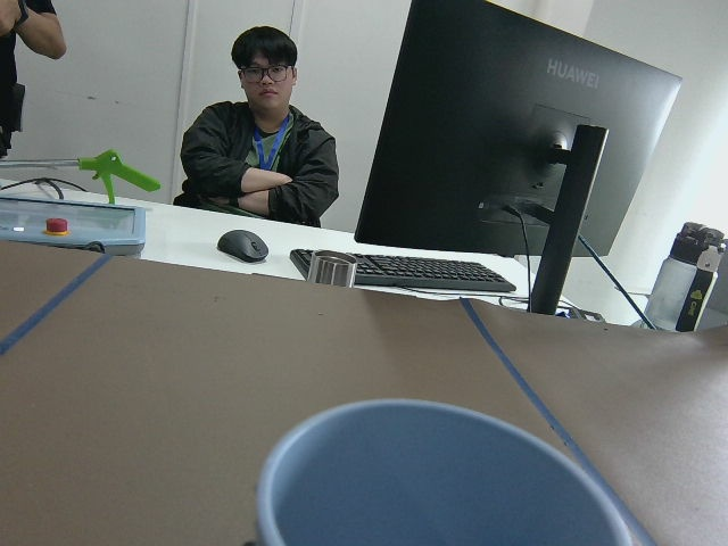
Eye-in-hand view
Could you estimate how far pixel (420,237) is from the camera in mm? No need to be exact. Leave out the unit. 709
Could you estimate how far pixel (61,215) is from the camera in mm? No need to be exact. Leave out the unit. 890
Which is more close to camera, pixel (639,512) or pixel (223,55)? pixel (639,512)
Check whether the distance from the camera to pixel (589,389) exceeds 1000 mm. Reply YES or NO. NO
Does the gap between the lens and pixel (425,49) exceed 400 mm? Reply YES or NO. YES
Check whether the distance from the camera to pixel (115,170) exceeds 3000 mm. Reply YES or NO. NO
